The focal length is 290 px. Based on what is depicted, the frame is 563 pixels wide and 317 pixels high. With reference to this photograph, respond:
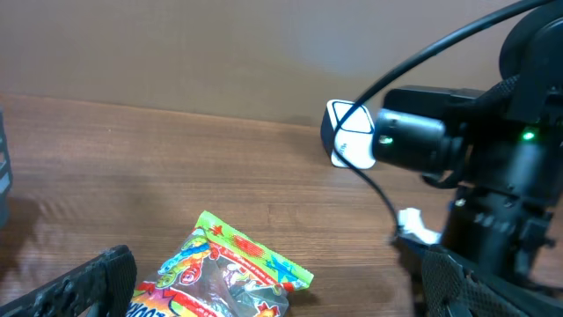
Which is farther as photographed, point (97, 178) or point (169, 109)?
point (169, 109)

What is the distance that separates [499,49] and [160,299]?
2.595 ft

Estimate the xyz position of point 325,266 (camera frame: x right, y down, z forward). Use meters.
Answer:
(0.049, 0.122, 0.325)

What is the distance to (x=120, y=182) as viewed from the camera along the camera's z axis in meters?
0.38

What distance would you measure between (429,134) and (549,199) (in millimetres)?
82

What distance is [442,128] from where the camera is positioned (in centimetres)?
21.2

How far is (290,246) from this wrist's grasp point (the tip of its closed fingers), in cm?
25.5

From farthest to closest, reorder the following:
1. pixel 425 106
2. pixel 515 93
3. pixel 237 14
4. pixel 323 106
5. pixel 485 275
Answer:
pixel 323 106, pixel 237 14, pixel 425 106, pixel 515 93, pixel 485 275

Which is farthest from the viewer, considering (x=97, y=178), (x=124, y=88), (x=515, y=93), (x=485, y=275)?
(x=124, y=88)

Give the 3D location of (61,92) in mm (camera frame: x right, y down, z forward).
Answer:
(-431, -129, 551)

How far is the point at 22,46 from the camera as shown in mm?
500

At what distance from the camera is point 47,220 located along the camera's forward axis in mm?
306

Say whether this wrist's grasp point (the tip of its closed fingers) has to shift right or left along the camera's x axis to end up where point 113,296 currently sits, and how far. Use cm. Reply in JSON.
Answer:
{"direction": "left", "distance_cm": 4.9}

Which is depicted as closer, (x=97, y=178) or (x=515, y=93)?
(x=515, y=93)

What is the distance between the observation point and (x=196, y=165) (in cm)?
44.6

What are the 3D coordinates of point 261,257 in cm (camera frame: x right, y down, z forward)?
(-2.0, 9.9, 28.6)

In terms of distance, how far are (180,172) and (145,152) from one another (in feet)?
0.25

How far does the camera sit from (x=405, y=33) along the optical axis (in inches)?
22.88

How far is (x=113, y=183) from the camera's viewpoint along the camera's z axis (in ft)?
1.23

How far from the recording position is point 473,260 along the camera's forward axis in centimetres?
19.1

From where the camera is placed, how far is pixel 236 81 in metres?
0.59

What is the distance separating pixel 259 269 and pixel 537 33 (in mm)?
266

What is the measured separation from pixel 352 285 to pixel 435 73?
0.54 metres

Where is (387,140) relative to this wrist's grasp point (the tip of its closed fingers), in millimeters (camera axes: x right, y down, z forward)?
(88, -49, 140)

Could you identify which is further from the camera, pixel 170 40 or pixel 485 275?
pixel 170 40

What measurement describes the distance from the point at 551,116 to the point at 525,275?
0.11m

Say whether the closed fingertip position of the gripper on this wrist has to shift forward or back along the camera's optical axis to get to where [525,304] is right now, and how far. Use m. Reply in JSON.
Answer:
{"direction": "back", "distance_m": 0.036}
